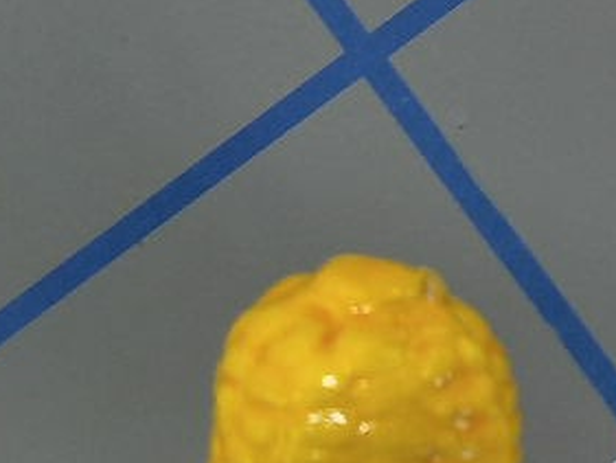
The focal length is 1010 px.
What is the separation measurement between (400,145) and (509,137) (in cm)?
3.7

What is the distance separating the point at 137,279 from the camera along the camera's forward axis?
1.168 ft

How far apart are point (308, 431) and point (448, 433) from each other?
2.1cm

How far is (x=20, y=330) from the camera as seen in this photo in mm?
360

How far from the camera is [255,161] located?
346 mm

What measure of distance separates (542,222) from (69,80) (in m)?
0.169

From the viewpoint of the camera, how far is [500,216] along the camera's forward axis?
0.348 meters

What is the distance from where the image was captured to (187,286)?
35.6 centimetres

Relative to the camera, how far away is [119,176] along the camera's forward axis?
0.349 m

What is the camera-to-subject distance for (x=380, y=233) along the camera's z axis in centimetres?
35.0

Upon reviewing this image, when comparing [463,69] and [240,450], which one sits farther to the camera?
[463,69]

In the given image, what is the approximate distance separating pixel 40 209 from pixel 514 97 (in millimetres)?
167

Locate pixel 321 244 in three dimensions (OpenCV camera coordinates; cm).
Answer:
(0.4, 0.4, 35.1)

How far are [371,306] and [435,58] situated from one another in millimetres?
189

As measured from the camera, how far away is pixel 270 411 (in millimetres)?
156

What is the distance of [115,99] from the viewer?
0.343 m

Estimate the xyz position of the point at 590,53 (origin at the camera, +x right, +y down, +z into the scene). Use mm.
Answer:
(93, -59, 336)

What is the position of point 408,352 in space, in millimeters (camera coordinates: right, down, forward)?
(15, 18, 157)

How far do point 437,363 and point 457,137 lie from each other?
0.640 ft
